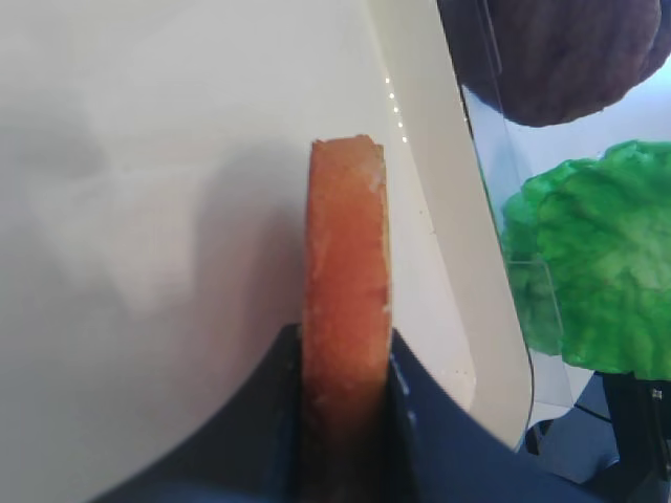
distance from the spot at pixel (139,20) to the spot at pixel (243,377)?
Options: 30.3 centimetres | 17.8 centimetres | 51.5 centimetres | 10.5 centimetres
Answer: 10.5 centimetres
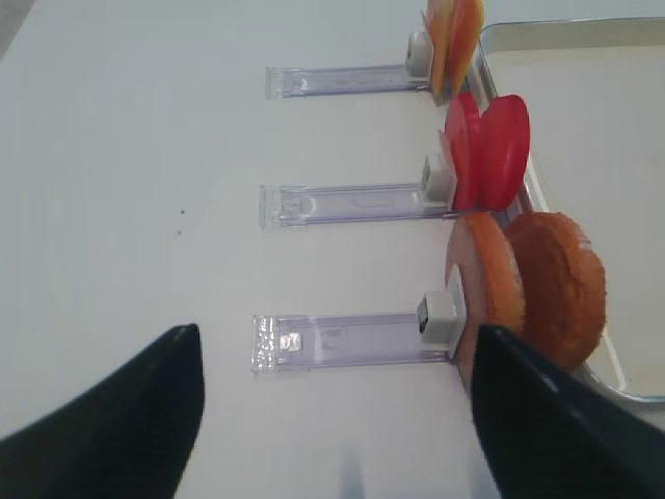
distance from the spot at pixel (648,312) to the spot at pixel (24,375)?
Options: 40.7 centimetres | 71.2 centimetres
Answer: 40.7 centimetres
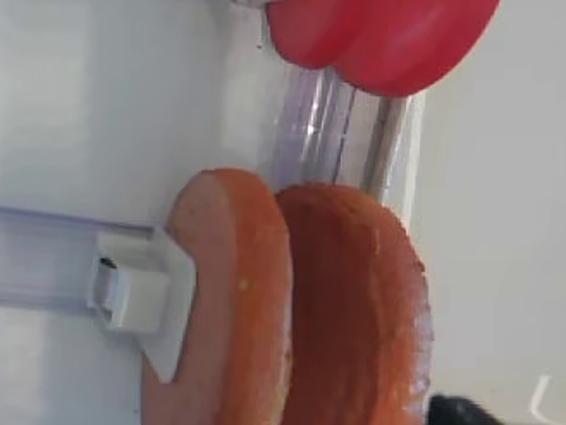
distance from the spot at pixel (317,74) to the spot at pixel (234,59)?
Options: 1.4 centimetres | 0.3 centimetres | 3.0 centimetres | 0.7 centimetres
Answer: 3.0 centimetres
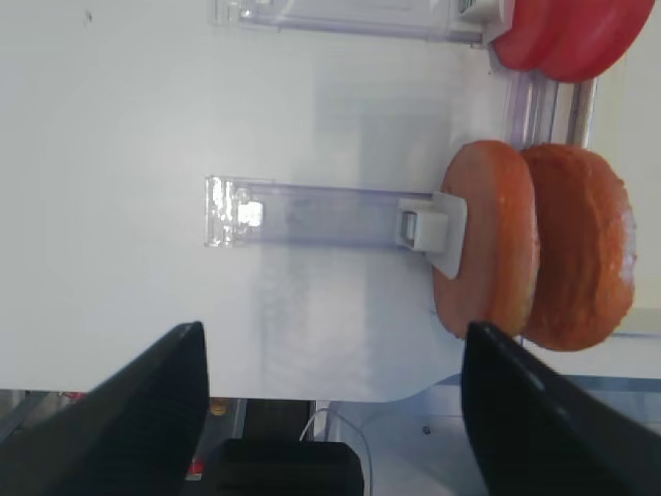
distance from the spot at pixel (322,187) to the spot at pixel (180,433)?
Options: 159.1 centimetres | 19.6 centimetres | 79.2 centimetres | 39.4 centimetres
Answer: 19.6 centimetres
